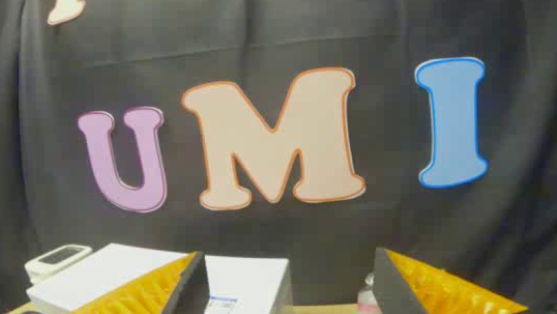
Is the spot at column 283, row 263 at less than 30 centimetres from the camera? Reply YES or NO.
NO
The small bottle at column 369, row 309 is it farther from camera than the spot at column 235, row 48? Reply YES or NO.
NO
Depth of the spot at column 42, row 76 from the viewer? Use centimeters. Number only.
80.4
How far away from the viewer does the spot at column 409, row 182 sit? Use centimeters. Number only.
66.7
